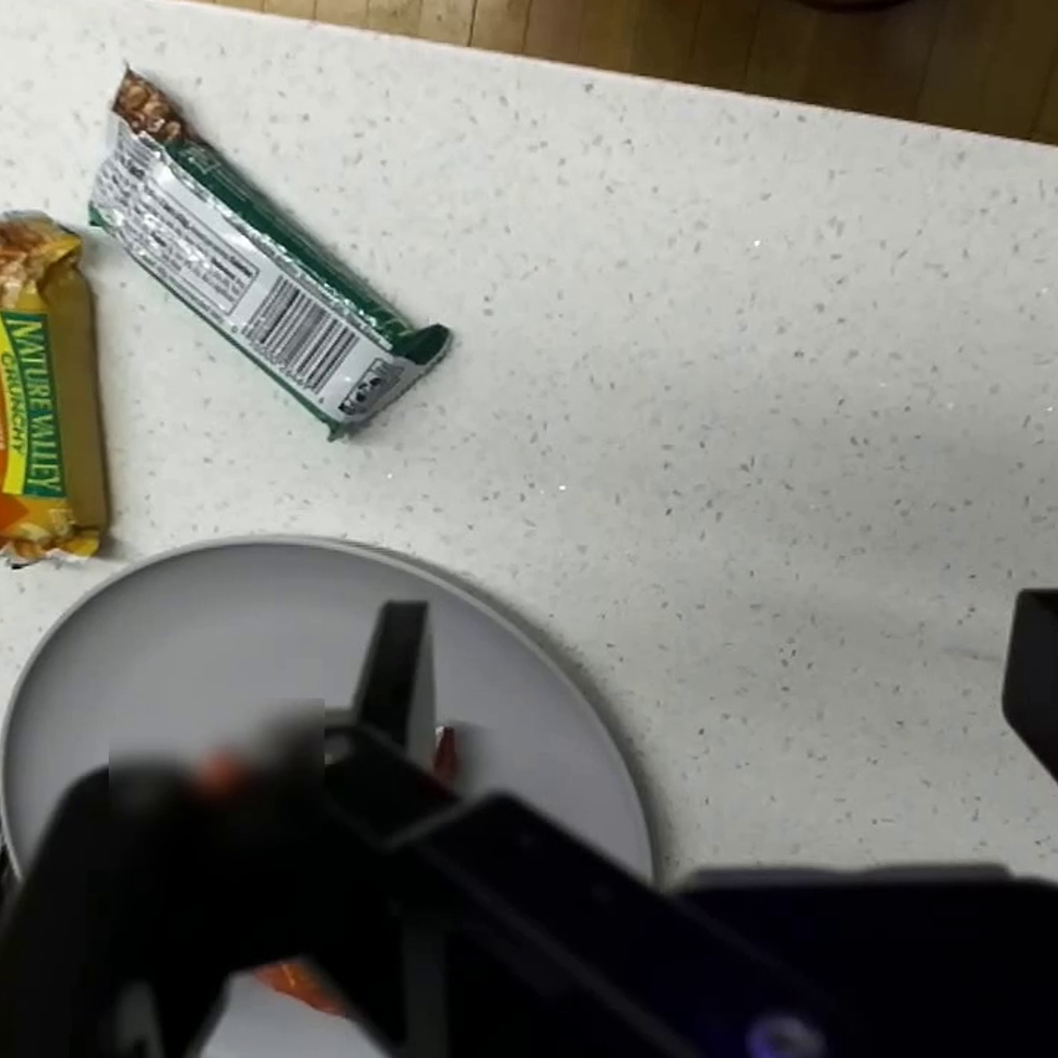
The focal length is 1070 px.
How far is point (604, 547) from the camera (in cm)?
37.4
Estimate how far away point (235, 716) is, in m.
0.420
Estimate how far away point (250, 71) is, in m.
0.343
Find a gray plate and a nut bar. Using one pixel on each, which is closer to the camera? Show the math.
Gray plate: at (219, 634), depth ≈ 40.8 cm
Nut bar: at (206, 232), depth ≈ 33.9 cm
Compare the depths: 33.9 < 40.8
Closer: nut bar
